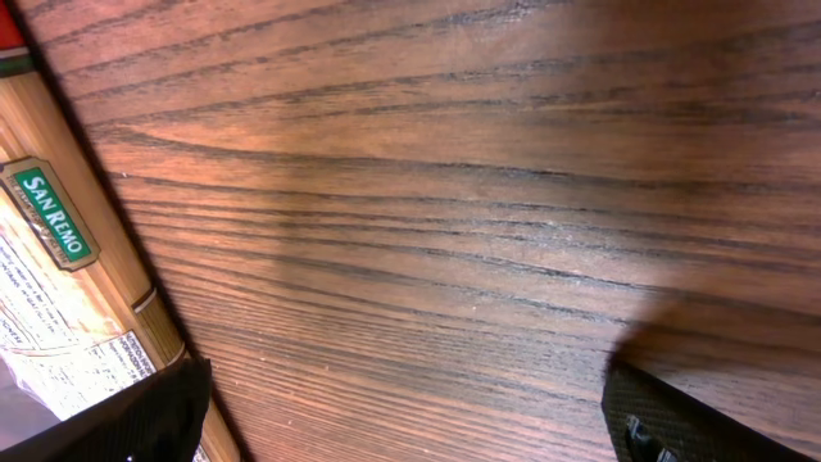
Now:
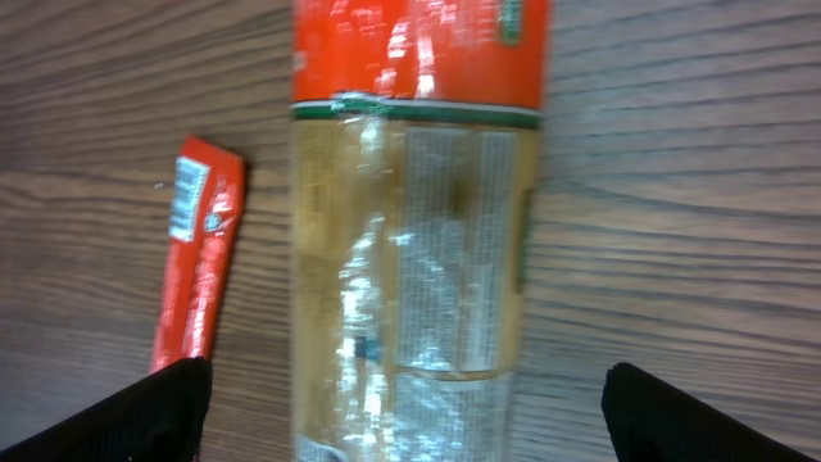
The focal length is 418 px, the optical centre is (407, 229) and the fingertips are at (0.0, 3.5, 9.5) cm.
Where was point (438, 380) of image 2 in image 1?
[30, 356]
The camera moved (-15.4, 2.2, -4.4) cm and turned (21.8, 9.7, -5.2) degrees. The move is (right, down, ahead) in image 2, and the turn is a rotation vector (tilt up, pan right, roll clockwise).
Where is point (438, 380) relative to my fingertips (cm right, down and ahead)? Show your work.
Same point in image 1: (30, 356)
Lens distortion: small
Without the rotation = (30, 356) rotated by (-21.8, -9.7, 5.2) degrees = (-272, 564)
Disparity in x = -272 - 438 = -710 px
Pixels from centre = -272 - 407 = -679 px
Depth = (focal length * move right - pixels from centre * move ahead) / disparity = (418 * (-15.4) - (-679) * (-4.4)) / (-710) = (-6437.2 - 2987.6) / (-710) = -9424.8 / (-710) = 13.3 cm
Right of the camera = (x - centre x) * depth / focal length = (438 - 407) * 13.3 / 418 = 1.0 cm
Down from the camera = (y - centre y) * depth / focal length = (380 - 229) * 13.3 / 418 = 4.8 cm
From the fingertips = (right, down, depth) - fingertips = (1.0, 4.8, 13.3) - (0.0, 3.5, 9.5) = (1.0, 1.3, 3.8) cm
Is that point where the fingertips would close? no
